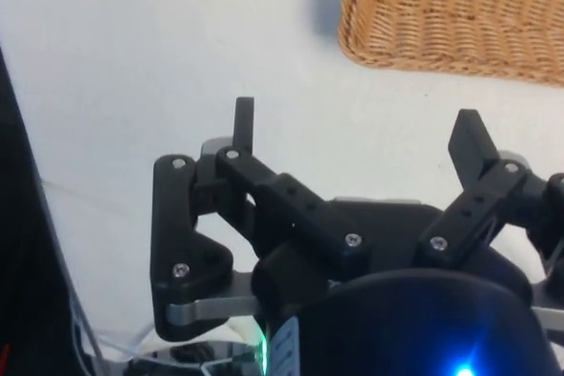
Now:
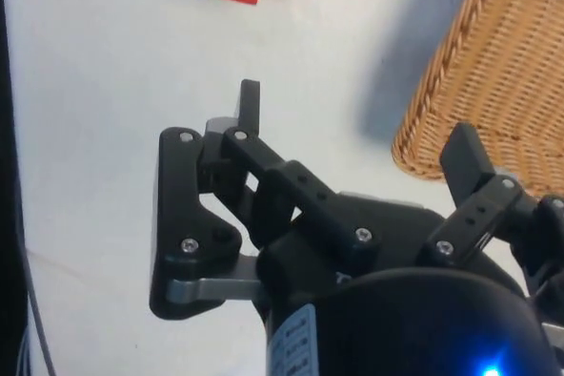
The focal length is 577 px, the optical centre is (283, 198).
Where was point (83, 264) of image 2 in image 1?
[92, 190]
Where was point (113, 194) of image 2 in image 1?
[102, 119]
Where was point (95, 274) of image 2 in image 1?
[105, 198]
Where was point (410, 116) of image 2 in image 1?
[345, 3]
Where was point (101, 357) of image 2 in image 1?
[128, 277]
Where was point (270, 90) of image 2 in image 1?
out of view
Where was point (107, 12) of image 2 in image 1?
out of view
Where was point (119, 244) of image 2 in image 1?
[119, 168]
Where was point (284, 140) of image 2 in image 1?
[246, 48]
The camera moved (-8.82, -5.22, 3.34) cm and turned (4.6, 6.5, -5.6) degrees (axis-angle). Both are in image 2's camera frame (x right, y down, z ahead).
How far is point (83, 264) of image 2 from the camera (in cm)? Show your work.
In image 1: (92, 190)
Lens distortion: small
Without the rotation = (92, 190) rotated by (-4.6, -6.5, 5.6) degrees = (16, 214)
Shift in x = 16 - 83 = -67 px
Pixels from centre = 16 - 283 = -267 px
Depth = (focal length × move right - pixels from centre × move ahead) / shift = (577 × (-8.82) - (-267) × 3.34) / (-67) = (-5089.14 - (-891.78)) / (-67) = -4197.36 / (-67) = 62.6 cm
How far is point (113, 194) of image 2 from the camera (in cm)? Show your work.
In image 1: (102, 119)
Lens distortion: small
Without the rotation = (102, 119) rotated by (-4.6, -6.5, 5.6) degrees = (36, 142)
Shift in x = 36 - 113 = -77 px
Pixels from centre = 36 - 283 = -247 px
Depth = (focal length × move right - pixels from centre × move ahead) / shift = (577 × (-8.82) - (-247) × 3.34) / (-77) = (-5089.14 - (-824.98)) / (-77) = -4264.16 / (-77) = 55.4 cm
